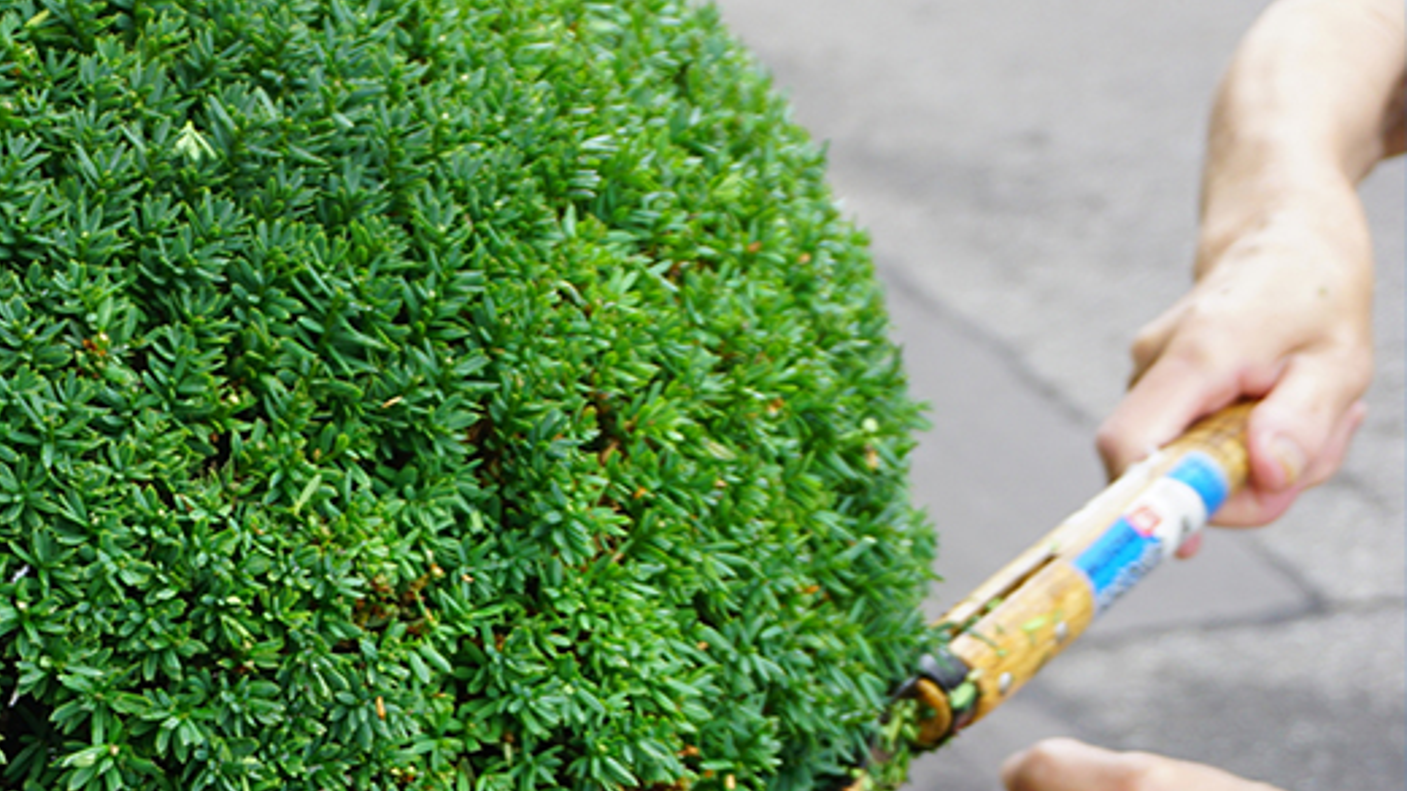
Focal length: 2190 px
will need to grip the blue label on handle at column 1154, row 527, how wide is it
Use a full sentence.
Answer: A gripper closing on the blue label on handle at column 1154, row 527 needs an opening of about 2.8 centimeters.
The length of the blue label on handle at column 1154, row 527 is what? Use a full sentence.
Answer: The object referred to as the blue label on handle at column 1154, row 527 is roughly 7.7 centimeters long.
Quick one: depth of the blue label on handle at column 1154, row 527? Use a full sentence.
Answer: The scene depth at the blue label on handle at column 1154, row 527 is 95.8 centimeters.
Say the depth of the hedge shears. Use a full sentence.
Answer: The distance from the camera to the hedge shears comes out to 88.9 centimeters.
